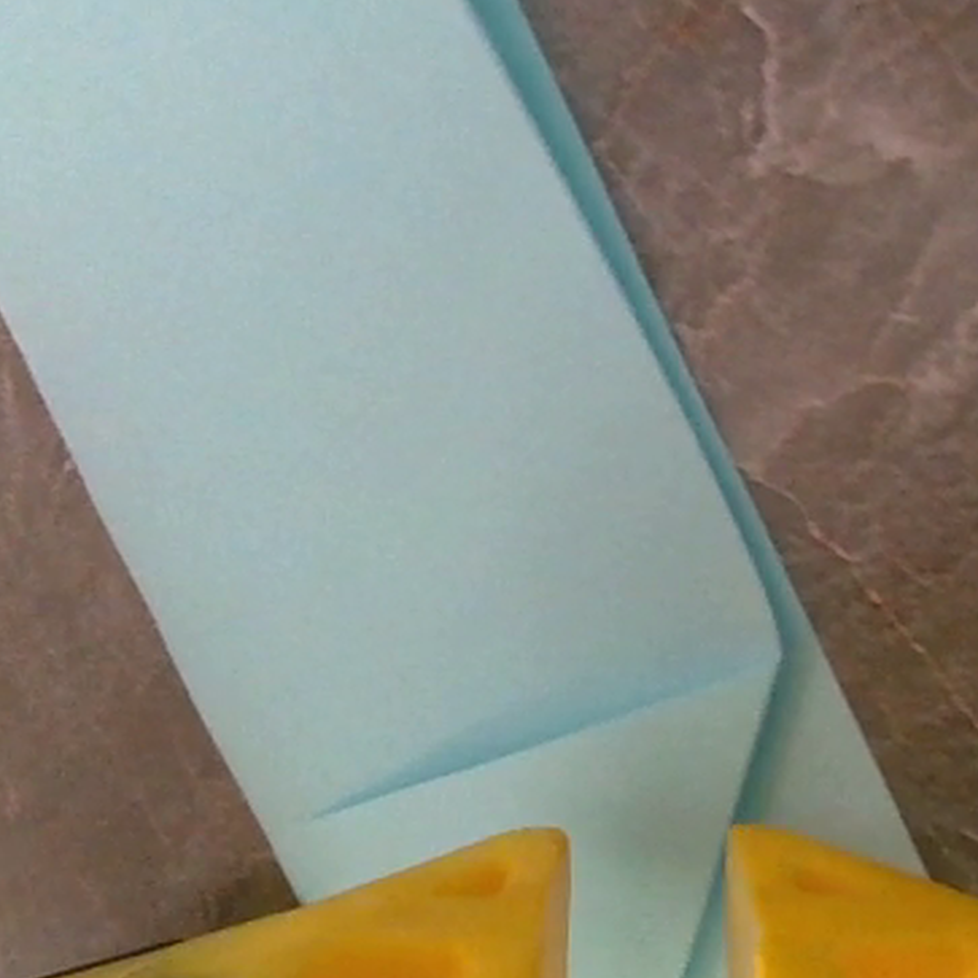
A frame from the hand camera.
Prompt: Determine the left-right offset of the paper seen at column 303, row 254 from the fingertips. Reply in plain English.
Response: Relative to the jaws, the side-to-side position of the paper is 1.5 inches left.

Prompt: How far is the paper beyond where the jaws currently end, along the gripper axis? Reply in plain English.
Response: The axial distance from the jaws to the paper is 1.8 inches.

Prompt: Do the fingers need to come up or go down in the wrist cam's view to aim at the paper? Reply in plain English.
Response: In the wrist camera image, pointing straight at the paper requires the gripper to move up.

